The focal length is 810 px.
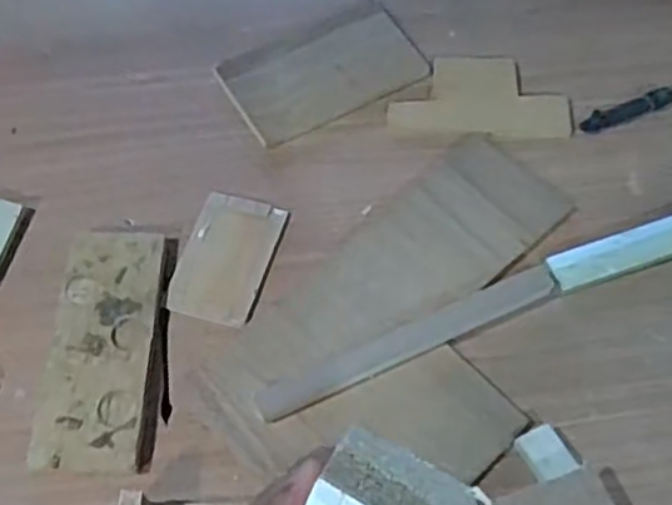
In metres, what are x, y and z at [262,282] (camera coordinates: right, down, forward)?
(-0.072, 0.029, 0.788)

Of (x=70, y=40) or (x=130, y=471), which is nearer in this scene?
(x=130, y=471)

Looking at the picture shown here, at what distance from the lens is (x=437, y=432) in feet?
2.354

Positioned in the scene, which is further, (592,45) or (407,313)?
(592,45)

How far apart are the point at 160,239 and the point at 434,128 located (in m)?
0.320

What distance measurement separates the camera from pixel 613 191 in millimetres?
832

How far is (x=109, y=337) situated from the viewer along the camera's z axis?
0.746 meters

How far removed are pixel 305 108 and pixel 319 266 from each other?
0.659 feet

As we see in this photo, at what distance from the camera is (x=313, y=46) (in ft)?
3.051

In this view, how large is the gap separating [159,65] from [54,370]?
1.264ft

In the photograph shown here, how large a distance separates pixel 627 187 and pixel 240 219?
398 mm

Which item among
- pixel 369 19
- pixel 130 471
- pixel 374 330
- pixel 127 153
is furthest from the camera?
pixel 369 19

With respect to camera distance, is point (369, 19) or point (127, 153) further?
point (369, 19)

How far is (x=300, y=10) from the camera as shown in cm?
94.9

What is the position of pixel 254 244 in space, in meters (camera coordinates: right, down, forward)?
(-0.082, -0.008, 0.809)

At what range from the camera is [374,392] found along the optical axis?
735 millimetres

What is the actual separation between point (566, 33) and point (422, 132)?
237mm

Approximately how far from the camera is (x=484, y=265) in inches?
31.16

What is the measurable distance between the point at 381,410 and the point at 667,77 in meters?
0.517

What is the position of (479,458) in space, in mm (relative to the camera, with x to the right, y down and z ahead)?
(126, 179, 704)

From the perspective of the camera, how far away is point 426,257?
2.617ft

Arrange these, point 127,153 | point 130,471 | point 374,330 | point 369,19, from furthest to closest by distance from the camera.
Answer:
1. point 369,19
2. point 127,153
3. point 374,330
4. point 130,471

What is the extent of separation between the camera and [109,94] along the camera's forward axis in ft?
2.999
